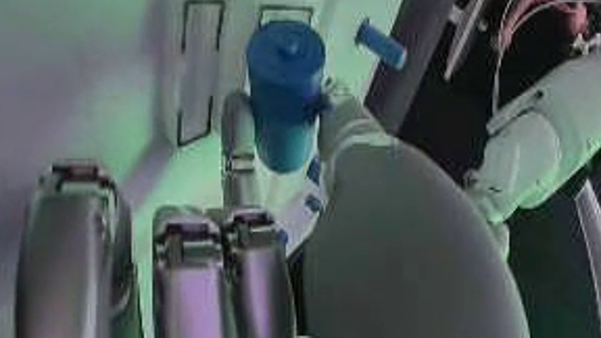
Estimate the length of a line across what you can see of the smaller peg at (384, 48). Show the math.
Actual span ≈ 4.4 cm
Opposite edges: (357, 28), (404, 63)
Span in the image = √((404 − 357)² + (63 − 28)²) = 59 px
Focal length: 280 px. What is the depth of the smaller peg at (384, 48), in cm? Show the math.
Distance from the camera = focal length × actual span / span in the image = 280 × 4.4 / 59 = 20.9 cm
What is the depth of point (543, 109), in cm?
26.4
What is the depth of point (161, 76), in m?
0.109
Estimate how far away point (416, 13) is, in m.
0.346
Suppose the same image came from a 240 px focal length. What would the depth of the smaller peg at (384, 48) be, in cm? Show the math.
Distance from the camera = focal length × actual span / span in the image = 240 × 4.4 / 59 = 17.9 cm
